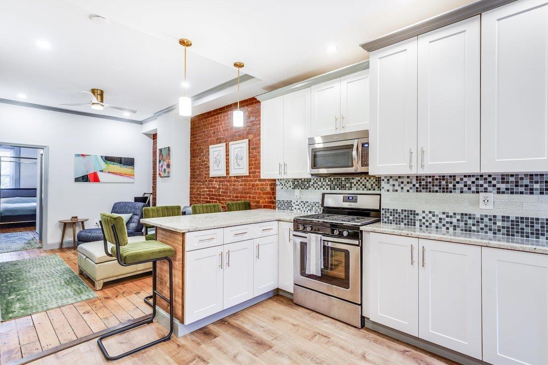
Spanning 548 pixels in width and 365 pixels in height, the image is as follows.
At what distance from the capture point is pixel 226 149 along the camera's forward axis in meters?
4.75

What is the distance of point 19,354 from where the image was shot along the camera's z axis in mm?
2029

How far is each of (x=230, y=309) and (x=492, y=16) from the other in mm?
3215

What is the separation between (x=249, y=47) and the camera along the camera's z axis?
2.75 metres

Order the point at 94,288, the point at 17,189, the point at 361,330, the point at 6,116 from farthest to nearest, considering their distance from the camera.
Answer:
the point at 17,189 > the point at 6,116 > the point at 94,288 > the point at 361,330

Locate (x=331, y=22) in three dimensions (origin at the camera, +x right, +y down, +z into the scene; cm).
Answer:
(48, -136, 234)

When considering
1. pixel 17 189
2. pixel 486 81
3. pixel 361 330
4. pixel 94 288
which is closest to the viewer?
pixel 486 81

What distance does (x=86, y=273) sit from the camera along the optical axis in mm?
3705

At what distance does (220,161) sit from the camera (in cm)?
485

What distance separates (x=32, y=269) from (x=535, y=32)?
20.4ft

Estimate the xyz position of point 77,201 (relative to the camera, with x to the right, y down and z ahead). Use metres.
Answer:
(-4.08, 0.39, 5.58)

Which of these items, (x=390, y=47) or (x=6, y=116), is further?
(x=6, y=116)

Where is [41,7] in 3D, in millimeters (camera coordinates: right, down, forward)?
(-2007, -1514, 2349)

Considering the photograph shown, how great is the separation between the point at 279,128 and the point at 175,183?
2924 millimetres

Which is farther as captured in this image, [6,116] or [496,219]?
[6,116]

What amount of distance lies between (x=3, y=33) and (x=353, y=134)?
366 cm

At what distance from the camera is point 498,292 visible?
5.89 ft

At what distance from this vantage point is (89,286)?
11.2ft

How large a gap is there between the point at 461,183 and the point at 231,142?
11.0 feet

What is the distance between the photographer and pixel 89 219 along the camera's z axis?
18.6 ft

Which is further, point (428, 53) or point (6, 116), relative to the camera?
point (6, 116)

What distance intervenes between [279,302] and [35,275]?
11.5 feet

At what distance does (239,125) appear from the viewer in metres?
2.92
